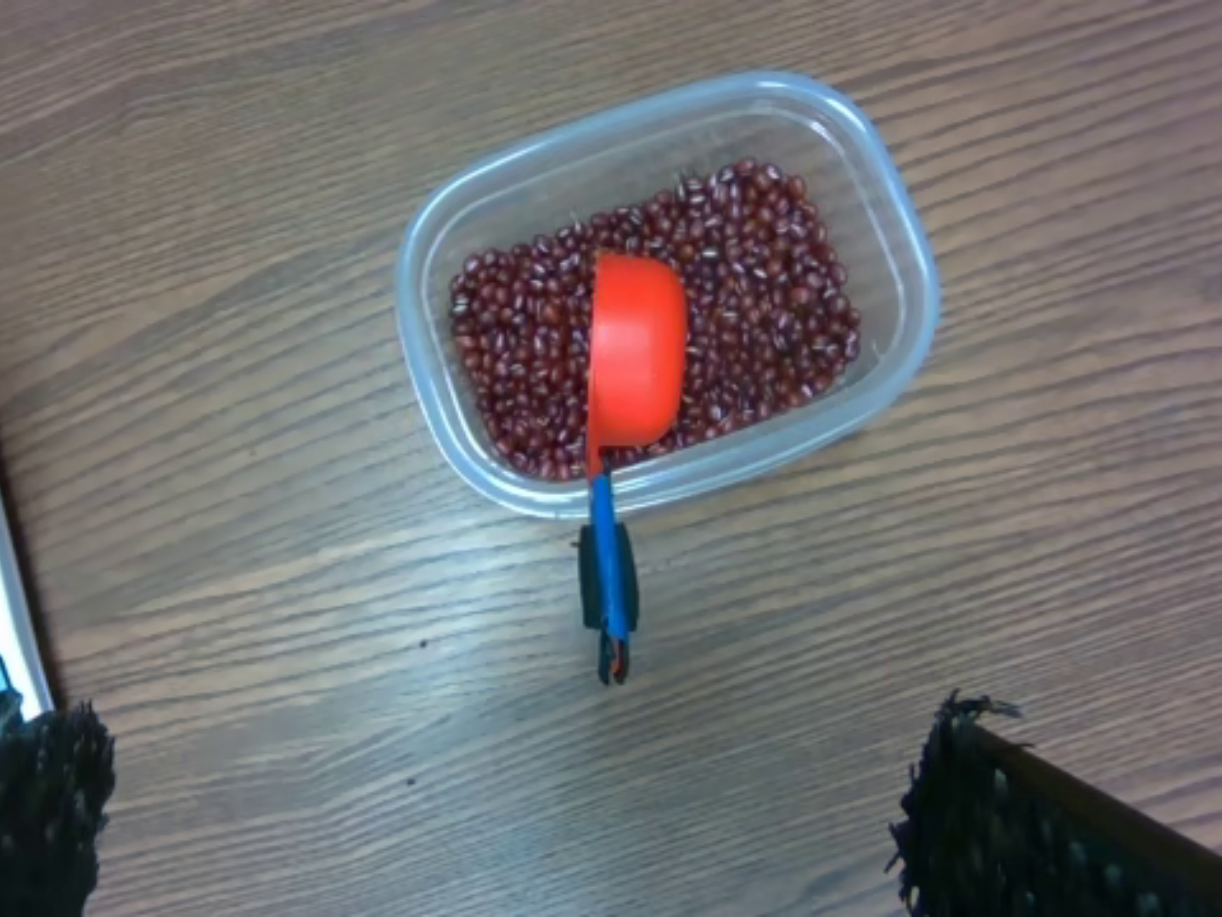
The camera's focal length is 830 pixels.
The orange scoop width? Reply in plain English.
In reality, the orange scoop is 0.029 m wide.
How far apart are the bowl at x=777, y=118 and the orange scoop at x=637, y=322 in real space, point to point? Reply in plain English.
A straight line from the bowl at x=777, y=118 to the orange scoop at x=637, y=322 would be 0.085 m long.
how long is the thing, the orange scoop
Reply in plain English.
The longest visible dimension of the orange scoop is 0.058 m.
